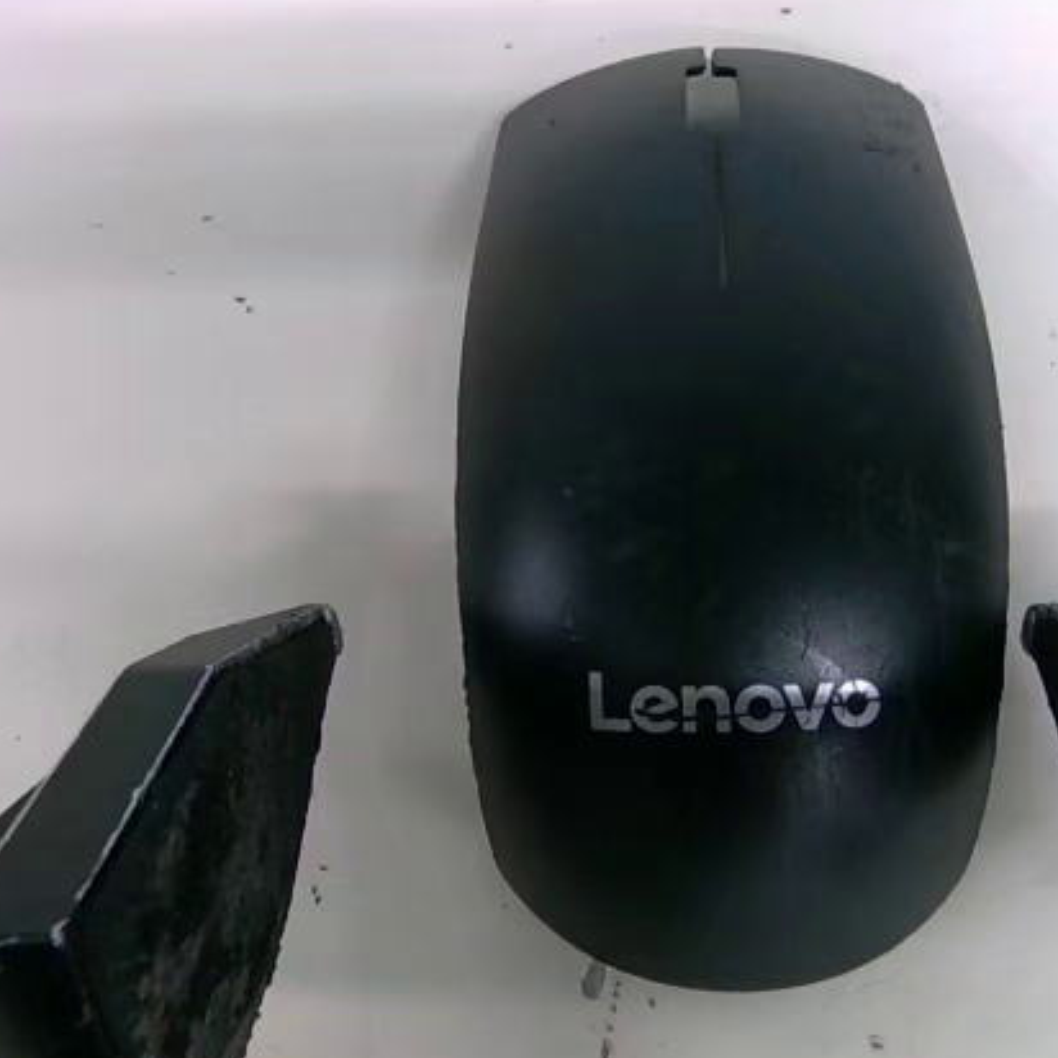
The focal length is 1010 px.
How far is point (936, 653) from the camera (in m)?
0.091
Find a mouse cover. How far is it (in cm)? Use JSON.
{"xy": [730, 468], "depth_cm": 9.3}
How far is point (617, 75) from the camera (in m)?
0.122
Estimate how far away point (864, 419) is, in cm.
9.6
